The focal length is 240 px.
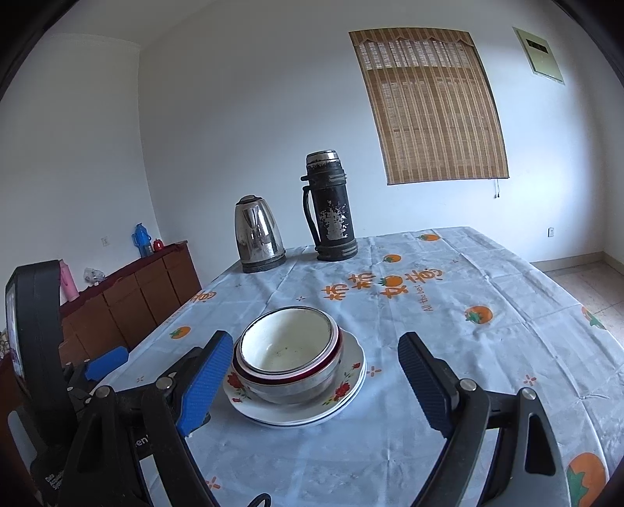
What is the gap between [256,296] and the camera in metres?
0.598

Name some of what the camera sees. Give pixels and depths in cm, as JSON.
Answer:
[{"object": "pale blue persimmon-print cloth", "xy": [448, 343], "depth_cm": 29.9}, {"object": "worn black thermos", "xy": [332, 206], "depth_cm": 67.6}, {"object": "brown sideboard", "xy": [136, 296], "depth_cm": 171.3}, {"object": "steel kettle", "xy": [257, 233], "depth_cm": 76.2}]

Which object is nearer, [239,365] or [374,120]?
[239,365]

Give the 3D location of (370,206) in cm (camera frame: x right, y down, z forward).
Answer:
(47.0, -51.3, 191.5)

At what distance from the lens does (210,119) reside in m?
1.863

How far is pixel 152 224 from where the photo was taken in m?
2.389

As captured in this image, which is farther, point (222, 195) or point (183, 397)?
point (222, 195)

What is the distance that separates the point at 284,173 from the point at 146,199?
1.803 metres

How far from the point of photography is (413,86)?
4.777 ft

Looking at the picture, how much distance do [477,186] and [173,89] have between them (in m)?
3.284

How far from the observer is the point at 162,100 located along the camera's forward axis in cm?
185.1

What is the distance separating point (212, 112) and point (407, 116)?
181.2 cm

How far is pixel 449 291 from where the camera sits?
1.401ft

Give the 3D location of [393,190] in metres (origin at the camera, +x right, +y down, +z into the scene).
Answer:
(0.653, -0.647, 1.833)

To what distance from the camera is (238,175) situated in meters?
2.032

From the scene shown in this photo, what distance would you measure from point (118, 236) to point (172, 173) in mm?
920

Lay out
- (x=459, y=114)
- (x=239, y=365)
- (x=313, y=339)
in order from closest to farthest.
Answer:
1. (x=239, y=365)
2. (x=313, y=339)
3. (x=459, y=114)

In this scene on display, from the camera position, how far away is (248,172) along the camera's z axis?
6.569 feet
